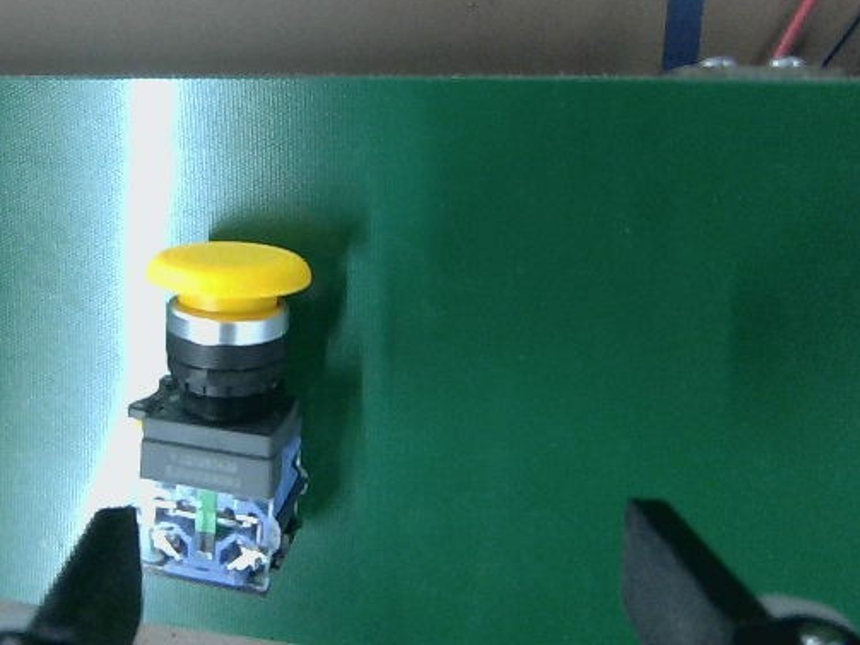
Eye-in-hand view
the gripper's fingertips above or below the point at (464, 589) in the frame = above
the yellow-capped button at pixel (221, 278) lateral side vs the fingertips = left
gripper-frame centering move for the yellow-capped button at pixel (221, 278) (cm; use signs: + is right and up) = (-3.3, 4.6)
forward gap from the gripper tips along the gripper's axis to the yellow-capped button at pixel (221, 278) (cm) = 2.1
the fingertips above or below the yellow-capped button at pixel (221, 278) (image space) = below
